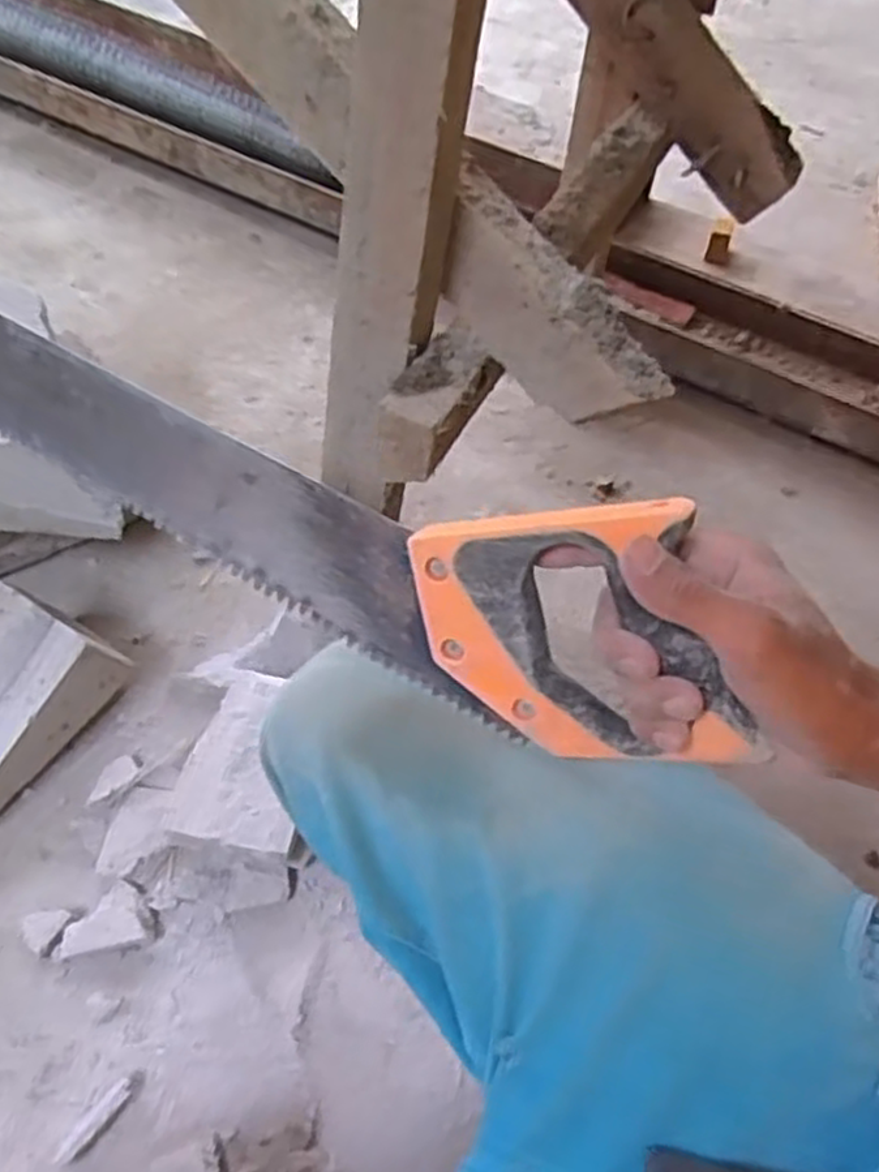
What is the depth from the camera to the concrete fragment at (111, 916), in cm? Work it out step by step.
Edge pixels: (57, 960), (136, 889)
Actual size across the line of sight ≈ 8.1 cm
Apparent size = √((136 - 57)² + (960 - 889)²) = 106 px
Focal length ≈ 920 px
Distance from the camera = focal length × actual size / apparent size = 920 × 8.1 / 106 = 70.3 cm
